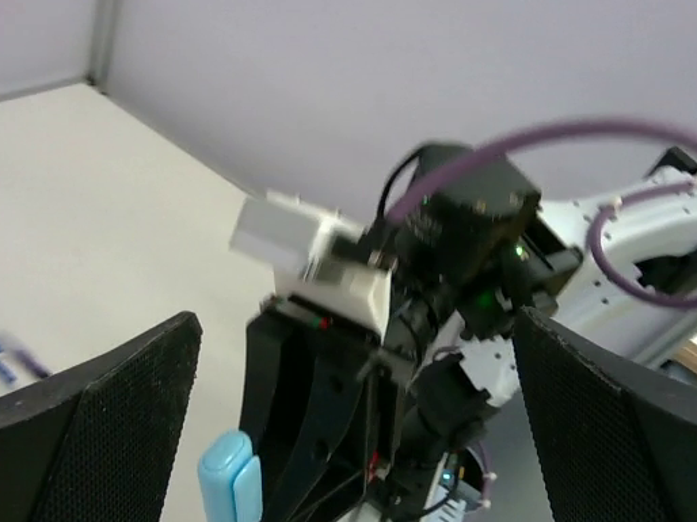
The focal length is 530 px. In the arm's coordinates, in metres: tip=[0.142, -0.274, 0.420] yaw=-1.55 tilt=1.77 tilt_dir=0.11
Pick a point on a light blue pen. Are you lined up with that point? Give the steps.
Light blue pen: pixel (229, 468)
Going straight down, the gripper lands at: (253, 479)
Error right in the picture ≈ -0.011 m
Error up in the picture ≈ -0.004 m
Picture right, in the arm's axes = (cos(yaw), sin(yaw)) = (cos(-1.55), sin(-1.55)) = (0.021, -1.000)
Picture up, in the arm's axes = (-sin(yaw), cos(yaw)) = (1.000, 0.021)
Move = error right * picture right + error up * picture up = -0.011 * (0.021, -1.000) + (-0.004) * (1.000, 0.021) = (-0.004, 0.011) m
Target = tip + move = (0.142, -0.274) + (-0.004, 0.011) = (0.138, -0.263) m
Length of the move = sqrt((-0.004)^2 + 0.011^2) = 0.012 m
Lined up (within 0.02 m)? 0.012 < 0.02, so yes
